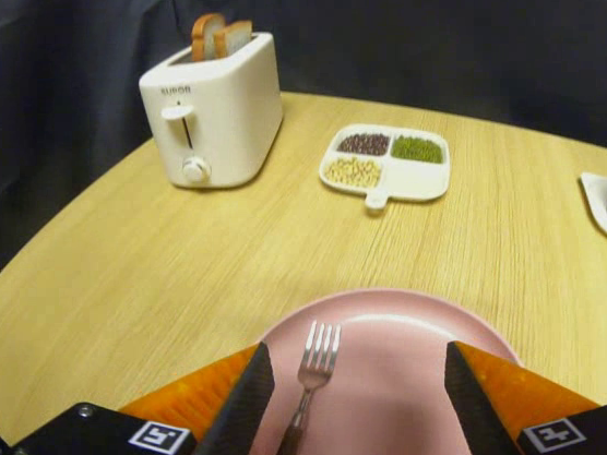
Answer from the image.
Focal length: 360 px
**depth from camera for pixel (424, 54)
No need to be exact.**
around 23 inches

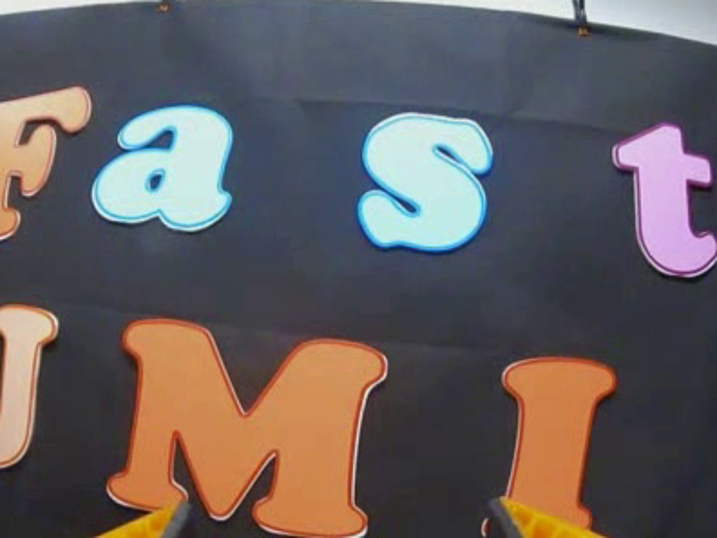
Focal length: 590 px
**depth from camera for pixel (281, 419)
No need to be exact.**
around 28 inches

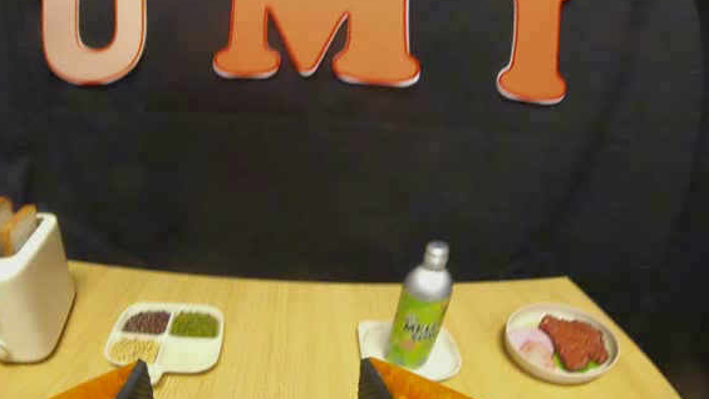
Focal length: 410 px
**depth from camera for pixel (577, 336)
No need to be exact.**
around 14 inches

